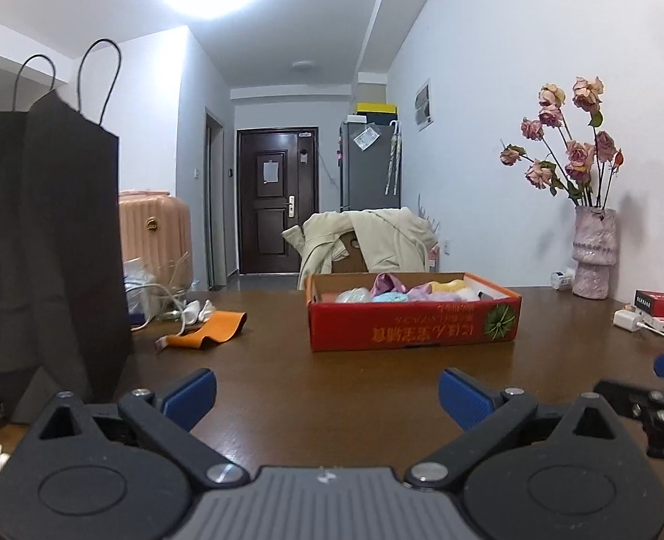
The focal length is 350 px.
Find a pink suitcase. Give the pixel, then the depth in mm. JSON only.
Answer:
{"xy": [155, 235], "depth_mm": 634}

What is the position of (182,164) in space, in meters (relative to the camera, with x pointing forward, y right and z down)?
(2.803, -1.316, -0.943)

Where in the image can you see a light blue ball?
(389, 296)

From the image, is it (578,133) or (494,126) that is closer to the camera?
(578,133)

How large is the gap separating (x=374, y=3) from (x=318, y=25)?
2.129 ft

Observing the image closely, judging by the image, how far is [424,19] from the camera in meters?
2.059

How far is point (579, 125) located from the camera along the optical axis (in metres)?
0.804

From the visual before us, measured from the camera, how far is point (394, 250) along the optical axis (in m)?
1.348

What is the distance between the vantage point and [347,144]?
10.249 feet

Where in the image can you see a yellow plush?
[447,285]

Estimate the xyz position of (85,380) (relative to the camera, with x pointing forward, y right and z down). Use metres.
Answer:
(0.261, -0.235, 0.103)

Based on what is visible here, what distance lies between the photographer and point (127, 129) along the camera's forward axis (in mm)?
2521

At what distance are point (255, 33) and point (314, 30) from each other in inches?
22.22

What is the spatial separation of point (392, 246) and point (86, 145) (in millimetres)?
1161

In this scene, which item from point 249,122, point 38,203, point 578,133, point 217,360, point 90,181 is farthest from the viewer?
point 249,122

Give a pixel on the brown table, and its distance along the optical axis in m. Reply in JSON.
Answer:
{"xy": [330, 395], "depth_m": 0.362}

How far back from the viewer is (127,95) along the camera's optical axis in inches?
96.99

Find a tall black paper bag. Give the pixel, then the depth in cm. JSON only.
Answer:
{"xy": [45, 249], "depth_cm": 23.3}

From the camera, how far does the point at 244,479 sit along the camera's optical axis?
2.20 inches

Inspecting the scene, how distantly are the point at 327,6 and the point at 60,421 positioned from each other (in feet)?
10.576

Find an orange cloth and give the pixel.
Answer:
(209, 331)

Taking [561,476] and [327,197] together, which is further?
[327,197]

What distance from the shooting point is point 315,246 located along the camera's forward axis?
1.336 metres
